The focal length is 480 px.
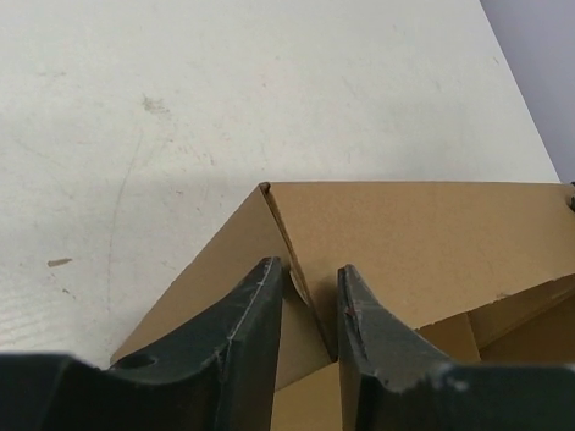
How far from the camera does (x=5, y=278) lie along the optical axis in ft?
0.867

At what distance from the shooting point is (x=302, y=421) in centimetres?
32.5

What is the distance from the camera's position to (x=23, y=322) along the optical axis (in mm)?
262

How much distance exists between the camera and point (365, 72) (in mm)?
509

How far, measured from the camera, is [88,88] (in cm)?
32.6

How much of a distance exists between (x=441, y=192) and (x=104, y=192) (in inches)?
8.19

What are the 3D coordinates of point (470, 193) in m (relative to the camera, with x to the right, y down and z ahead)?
(0.088, -0.011, 0.225)

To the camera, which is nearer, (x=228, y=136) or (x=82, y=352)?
(x=82, y=352)

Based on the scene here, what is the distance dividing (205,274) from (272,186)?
0.200 ft

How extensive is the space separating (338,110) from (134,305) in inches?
10.59

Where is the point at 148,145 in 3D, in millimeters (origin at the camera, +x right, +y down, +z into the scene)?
(-95, -48, 337)

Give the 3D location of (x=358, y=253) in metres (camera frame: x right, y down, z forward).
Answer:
(0.024, 0.013, 0.163)

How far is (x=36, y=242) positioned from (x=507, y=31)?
80.5cm

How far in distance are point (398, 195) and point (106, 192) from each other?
19.8 centimetres

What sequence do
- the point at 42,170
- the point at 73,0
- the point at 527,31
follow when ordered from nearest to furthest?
1. the point at 42,170
2. the point at 73,0
3. the point at 527,31

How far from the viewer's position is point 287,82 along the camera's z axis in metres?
0.436

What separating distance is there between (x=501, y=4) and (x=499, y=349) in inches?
25.95

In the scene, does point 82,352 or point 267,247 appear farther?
point 82,352

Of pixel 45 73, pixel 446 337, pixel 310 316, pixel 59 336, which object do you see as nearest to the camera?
pixel 310 316

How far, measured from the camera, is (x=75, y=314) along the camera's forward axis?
277mm

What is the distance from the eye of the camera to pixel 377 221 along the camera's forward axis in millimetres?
177

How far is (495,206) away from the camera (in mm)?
232

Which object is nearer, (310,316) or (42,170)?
(310,316)
